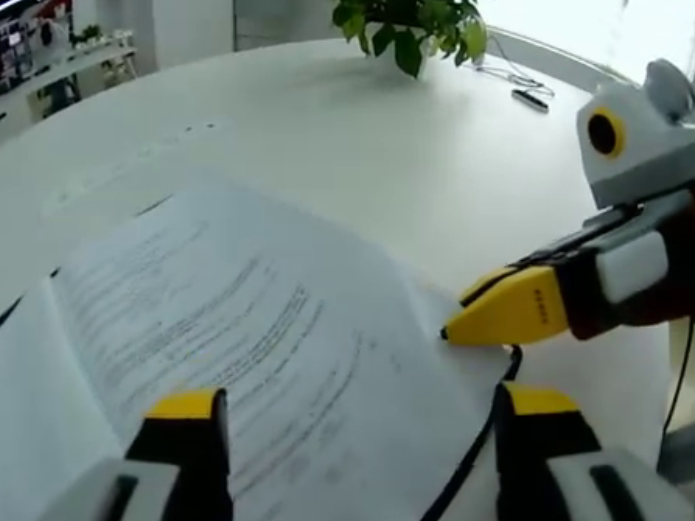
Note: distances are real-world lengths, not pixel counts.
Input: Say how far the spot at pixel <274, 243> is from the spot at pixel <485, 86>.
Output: 77.8 cm.
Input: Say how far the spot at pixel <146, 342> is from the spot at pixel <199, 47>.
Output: 288.9 cm.
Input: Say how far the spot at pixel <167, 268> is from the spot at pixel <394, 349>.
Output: 16.5 cm.
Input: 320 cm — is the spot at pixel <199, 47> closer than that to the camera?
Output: Yes.
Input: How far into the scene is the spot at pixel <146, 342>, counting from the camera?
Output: 16.7 cm.
